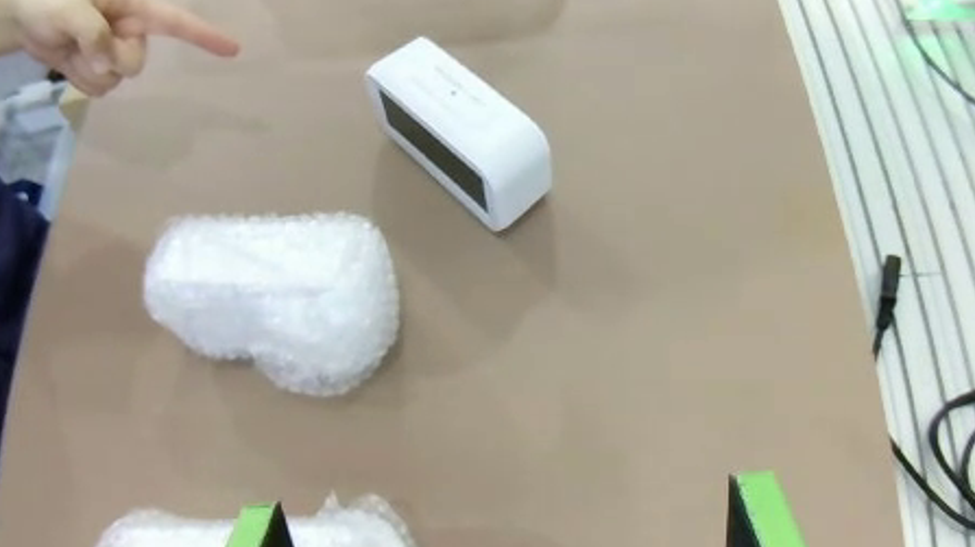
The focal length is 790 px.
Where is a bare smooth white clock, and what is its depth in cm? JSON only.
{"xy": [456, 131], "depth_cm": 47.4}
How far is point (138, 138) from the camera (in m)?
0.60
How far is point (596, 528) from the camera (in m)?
0.43
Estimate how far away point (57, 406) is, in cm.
49.8
